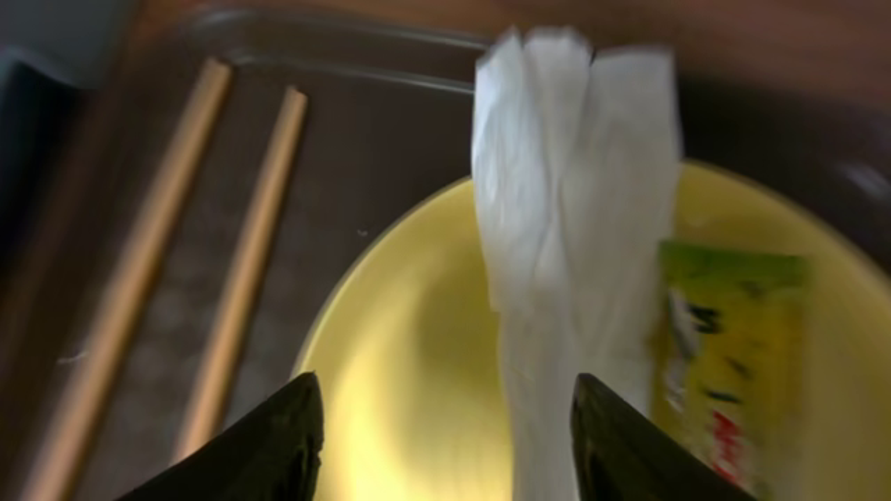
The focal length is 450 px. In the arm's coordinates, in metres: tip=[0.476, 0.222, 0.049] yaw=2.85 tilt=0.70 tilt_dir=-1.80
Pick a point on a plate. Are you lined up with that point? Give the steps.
Plate: pixel (397, 354)
Going straight down, the gripper lands at: (450, 400)
Offset right in the picture ≈ -0.018 m
Offset up in the picture ≈ 0.015 m
Picture right, in the arm's axes = (cos(yaw), sin(yaw)) = (cos(2.85), sin(2.85)) = (-0.958, 0.287)
Picture up, in the arm's axes = (-sin(yaw), cos(yaw)) = (-0.287, -0.958)
Move = offset right × picture right + offset up × picture up = -0.018 × (-0.958, 0.287) + 0.015 × (-0.287, -0.958) = (0.013, -0.020) m
New position = tip + move = (0.476, 0.222) + (0.013, -0.020) = (0.489, 0.202) m
Length of the move = √(0.013² + (-0.020)²) = 0.024 m
Lined up (within 0.02 m)? 0.024 ≥ 0.02, so no
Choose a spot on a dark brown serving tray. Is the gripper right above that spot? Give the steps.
Dark brown serving tray: pixel (384, 75)
Going straight down, the gripper lands at: (450, 400)
Offset right in the picture ≈ -0.026 m
Offset up in the picture ≈ 0.123 m
Picture right, in the arm's axes = (cos(yaw), sin(yaw)) = (cos(2.85), sin(2.85)) = (-0.958, 0.287)
Picture up, in the arm's axes = (-sin(yaw), cos(yaw)) = (-0.287, -0.958)
Move = offset right × picture right + offset up × picture up = -0.026 × (-0.958, 0.287) + 0.123 × (-0.287, -0.958) = (-0.010, -0.125) m
New position = tip + move = (0.476, 0.222) + (-0.010, -0.125) = (0.466, 0.097) m
Length of the move = √((-0.010)² + (-0.125)²) = 0.125 m
Lined up (within 0.02 m)? 0.125 ≥ 0.02, so no
